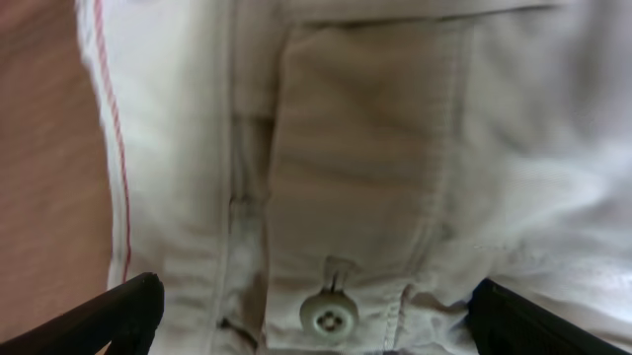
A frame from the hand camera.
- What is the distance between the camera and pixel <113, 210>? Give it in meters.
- 0.11 meters
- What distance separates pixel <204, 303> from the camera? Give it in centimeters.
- 11 centimeters
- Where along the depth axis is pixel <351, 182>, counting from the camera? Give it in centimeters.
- 9 centimeters
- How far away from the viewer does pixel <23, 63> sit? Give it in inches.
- 4 inches
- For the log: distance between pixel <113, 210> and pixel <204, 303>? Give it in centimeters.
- 4 centimeters
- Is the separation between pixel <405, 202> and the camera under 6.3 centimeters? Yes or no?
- no
